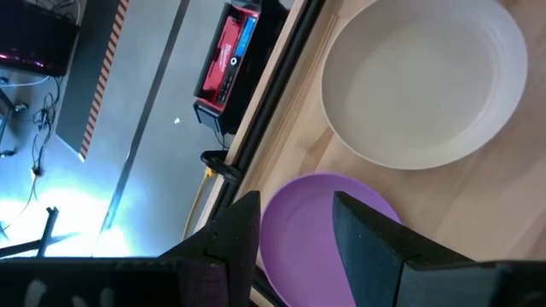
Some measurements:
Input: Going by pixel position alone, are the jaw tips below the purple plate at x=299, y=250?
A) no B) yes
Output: A)
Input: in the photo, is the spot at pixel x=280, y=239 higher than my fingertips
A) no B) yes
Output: A)
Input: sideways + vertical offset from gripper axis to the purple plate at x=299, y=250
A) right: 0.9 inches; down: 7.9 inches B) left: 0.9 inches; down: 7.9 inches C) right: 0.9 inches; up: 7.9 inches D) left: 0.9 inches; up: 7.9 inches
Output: A)
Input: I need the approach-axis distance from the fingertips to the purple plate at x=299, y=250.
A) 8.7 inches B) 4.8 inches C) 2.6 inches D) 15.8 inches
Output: A)
